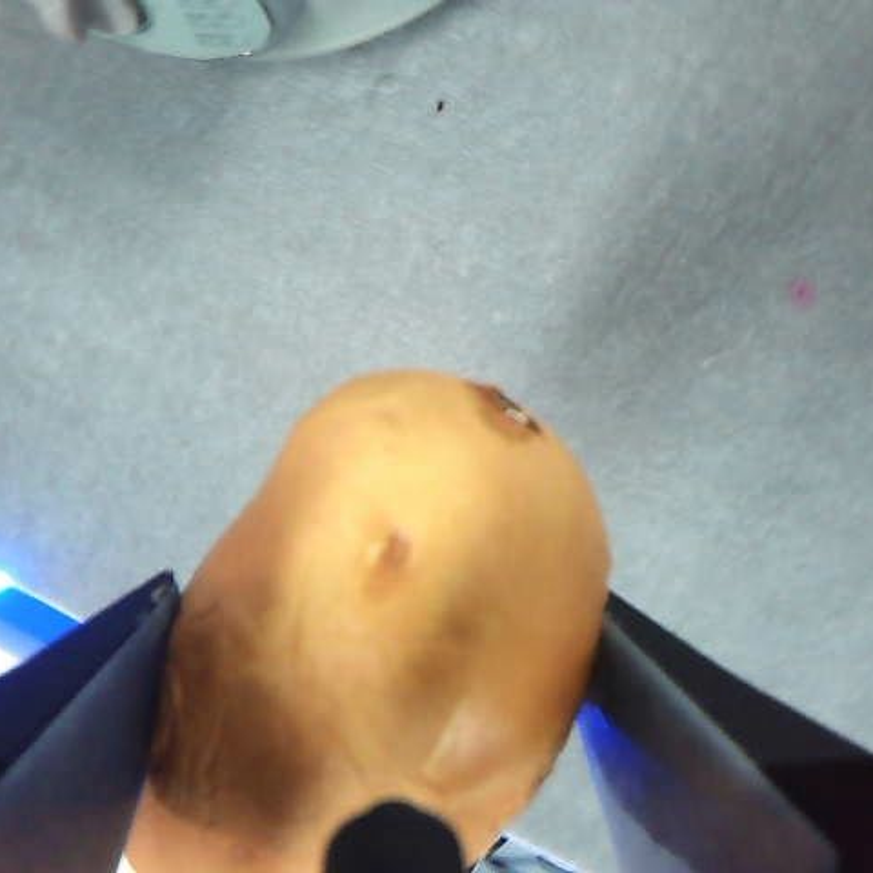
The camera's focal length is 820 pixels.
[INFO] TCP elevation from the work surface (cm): 21
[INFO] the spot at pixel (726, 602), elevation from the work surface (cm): 0
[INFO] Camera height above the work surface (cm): 34
